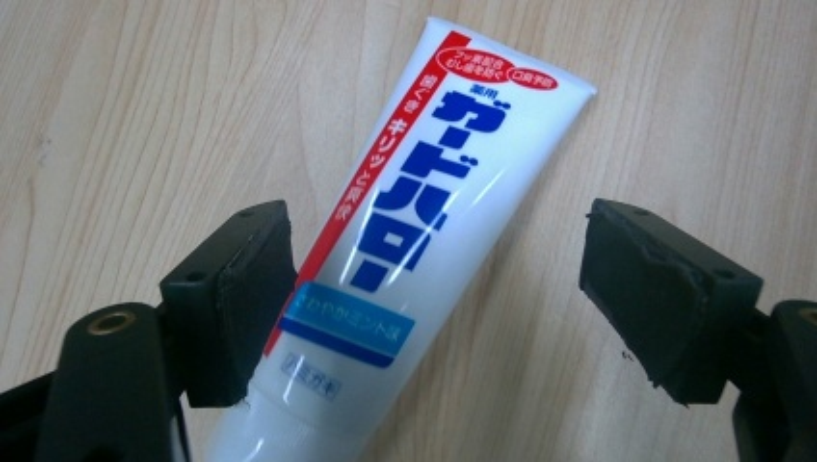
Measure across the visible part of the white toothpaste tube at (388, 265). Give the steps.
True size ≈ 4.3 cm
Opposite edges: (323, 232), (454, 300)
Size in the image = √((454 - 323)² + (300 - 232)²) = 148 px
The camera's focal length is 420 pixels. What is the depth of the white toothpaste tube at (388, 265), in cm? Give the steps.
Distance = focal length · true size / size in the image = 420 · 4.3 / 148 = 12.2 cm
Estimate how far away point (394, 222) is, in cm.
11.9
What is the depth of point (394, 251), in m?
0.118
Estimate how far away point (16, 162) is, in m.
0.167
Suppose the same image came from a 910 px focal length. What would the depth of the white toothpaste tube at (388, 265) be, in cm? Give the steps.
Distance = focal length · true size / size in the image = 910 · 4.3 / 148 = 26.4 cm
